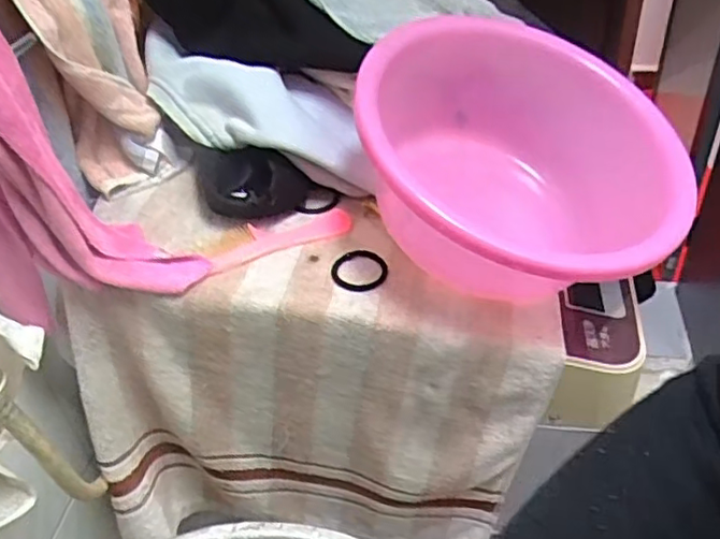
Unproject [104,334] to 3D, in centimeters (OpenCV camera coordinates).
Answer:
(-25.8, 6.6, 69.3)

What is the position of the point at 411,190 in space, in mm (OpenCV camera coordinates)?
(42, -65, 565)

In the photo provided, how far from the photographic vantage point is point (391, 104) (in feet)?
2.45

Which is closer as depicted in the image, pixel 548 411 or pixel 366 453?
pixel 548 411

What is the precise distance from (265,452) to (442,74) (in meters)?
0.46

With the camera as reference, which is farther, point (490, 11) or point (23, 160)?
point (490, 11)

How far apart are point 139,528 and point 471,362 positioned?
0.43 metres

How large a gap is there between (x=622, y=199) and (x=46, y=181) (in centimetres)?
61.4

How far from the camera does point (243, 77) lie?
76.2 centimetres

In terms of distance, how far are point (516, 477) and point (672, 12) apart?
2.10 meters

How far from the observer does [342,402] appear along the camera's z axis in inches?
27.96

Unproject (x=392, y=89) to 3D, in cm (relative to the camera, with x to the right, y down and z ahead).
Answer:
(3.5, -19.2, 72.9)

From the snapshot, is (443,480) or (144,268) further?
(443,480)

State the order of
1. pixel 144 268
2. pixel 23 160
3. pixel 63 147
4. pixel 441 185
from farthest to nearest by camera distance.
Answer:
pixel 441 185
pixel 63 147
pixel 144 268
pixel 23 160

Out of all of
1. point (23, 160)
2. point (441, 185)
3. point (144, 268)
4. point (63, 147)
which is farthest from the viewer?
point (441, 185)

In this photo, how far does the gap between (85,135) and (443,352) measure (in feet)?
1.46

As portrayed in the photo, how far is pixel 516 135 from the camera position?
785 millimetres

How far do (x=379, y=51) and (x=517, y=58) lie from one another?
15.3 centimetres

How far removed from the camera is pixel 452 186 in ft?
2.65

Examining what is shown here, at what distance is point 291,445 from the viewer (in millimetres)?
770

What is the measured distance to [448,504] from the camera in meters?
0.80

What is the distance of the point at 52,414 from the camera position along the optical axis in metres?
0.84

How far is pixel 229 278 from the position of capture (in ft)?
2.23
